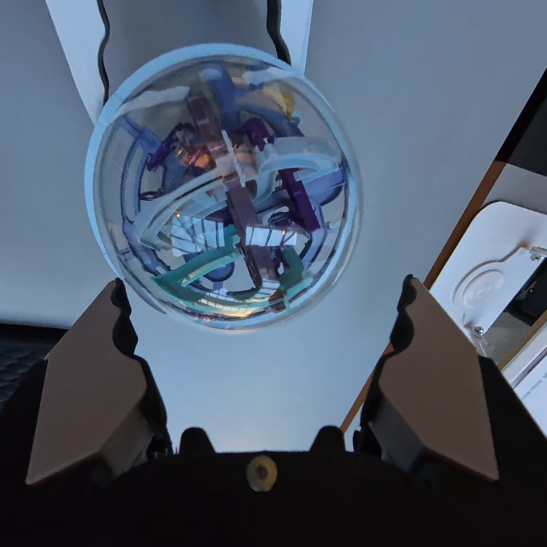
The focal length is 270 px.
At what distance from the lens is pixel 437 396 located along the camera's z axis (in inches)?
2.66

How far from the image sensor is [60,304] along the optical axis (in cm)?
26.6

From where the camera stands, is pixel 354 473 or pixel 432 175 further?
pixel 432 175

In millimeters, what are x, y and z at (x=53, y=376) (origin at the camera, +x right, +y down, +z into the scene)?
(-61, 29, 70)

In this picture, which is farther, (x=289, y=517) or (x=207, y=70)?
(x=207, y=70)

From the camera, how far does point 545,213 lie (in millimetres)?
369

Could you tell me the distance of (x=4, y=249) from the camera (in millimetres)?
232

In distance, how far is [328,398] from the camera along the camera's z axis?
0.454 metres

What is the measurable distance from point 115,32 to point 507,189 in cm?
42.3

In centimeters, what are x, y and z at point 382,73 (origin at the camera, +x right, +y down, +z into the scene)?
(9.4, -17.3, 24.5)

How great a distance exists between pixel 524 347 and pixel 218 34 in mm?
383

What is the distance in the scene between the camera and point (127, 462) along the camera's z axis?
60 millimetres

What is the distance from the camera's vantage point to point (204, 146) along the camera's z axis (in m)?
0.124

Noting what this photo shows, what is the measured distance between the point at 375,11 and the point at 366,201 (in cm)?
14.9

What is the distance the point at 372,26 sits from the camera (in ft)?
0.748

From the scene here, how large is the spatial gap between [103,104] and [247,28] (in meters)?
0.134

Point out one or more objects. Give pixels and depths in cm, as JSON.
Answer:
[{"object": "sphere", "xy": [224, 188], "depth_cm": 12.4}]

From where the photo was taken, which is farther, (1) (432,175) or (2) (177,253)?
(1) (432,175)
